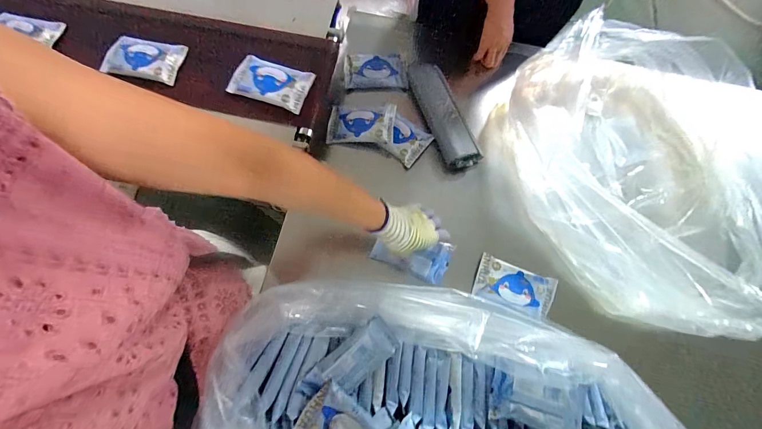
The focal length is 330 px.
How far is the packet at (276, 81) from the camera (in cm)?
61.8
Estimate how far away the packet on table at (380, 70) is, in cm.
72.9
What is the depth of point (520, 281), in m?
0.597
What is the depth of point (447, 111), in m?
0.680
